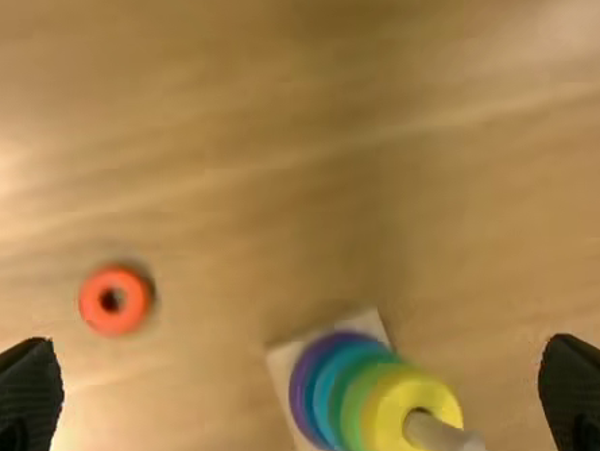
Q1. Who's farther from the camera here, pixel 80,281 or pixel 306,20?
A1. Pixel 306,20

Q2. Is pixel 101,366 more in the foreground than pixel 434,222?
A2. Yes

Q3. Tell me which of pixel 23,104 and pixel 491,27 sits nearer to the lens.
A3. Pixel 23,104

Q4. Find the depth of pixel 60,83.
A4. Approx. 36.5 cm

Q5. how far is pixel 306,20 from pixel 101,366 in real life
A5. Approx. 29.7 cm

